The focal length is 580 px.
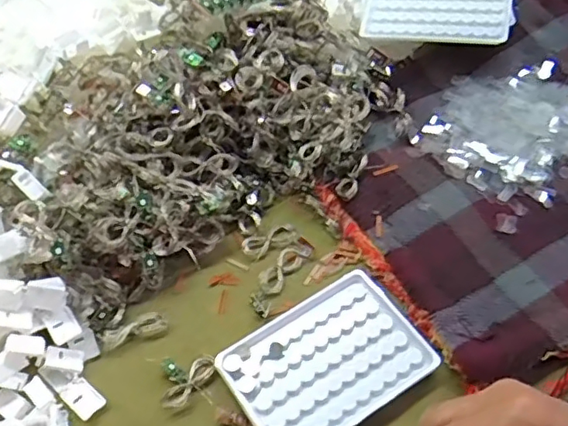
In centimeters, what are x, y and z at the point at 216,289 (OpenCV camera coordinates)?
(-5.4, 6.1, 45.9)

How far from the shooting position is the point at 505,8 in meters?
0.544

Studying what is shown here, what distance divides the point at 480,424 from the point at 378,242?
180 millimetres

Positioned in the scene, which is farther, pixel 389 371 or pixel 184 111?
pixel 184 111

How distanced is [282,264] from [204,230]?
6.7 centimetres

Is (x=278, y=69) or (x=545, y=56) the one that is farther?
(x=545, y=56)

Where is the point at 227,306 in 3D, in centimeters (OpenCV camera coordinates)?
(-4.4, 7.3, 45.1)

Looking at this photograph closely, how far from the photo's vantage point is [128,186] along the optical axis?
441 mm

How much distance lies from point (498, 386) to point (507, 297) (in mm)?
114

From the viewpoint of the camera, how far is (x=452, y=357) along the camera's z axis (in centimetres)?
40.0

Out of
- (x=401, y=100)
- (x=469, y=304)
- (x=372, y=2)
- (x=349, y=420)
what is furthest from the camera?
(x=372, y=2)

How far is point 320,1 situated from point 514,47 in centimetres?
18.1

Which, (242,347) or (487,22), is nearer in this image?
(242,347)

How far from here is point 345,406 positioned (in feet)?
1.260

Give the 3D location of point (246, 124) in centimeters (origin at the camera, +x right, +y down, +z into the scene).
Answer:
(-3.1, -7.2, 48.1)

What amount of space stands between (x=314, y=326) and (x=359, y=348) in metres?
0.036

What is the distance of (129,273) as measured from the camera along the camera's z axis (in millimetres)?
458

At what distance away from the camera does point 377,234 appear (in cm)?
46.2

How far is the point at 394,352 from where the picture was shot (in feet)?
1.327

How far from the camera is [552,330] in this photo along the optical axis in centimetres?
40.4

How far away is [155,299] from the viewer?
1.490 ft

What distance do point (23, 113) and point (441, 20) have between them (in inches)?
14.78

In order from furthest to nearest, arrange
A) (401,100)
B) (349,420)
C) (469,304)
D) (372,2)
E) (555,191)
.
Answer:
(372,2) → (401,100) → (555,191) → (469,304) → (349,420)
